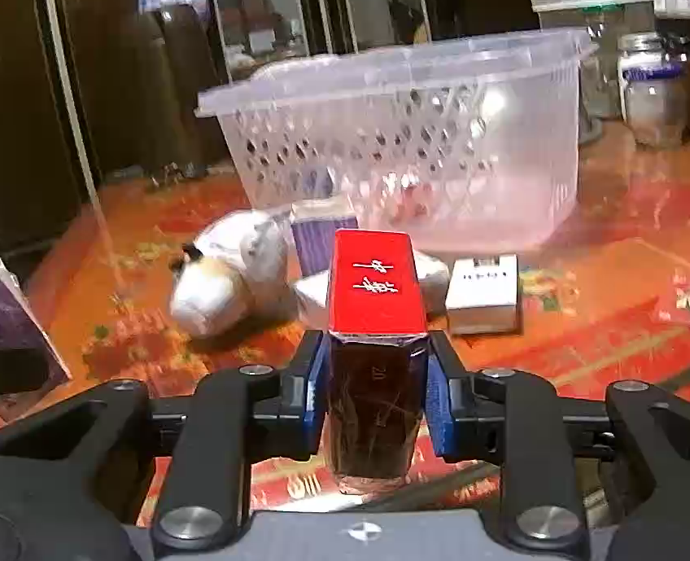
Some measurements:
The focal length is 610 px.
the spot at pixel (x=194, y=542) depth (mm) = 58
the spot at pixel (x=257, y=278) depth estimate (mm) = 342
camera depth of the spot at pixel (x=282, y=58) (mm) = 1392
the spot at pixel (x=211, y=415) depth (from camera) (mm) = 87
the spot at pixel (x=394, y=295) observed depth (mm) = 137
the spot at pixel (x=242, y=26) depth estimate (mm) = 1328
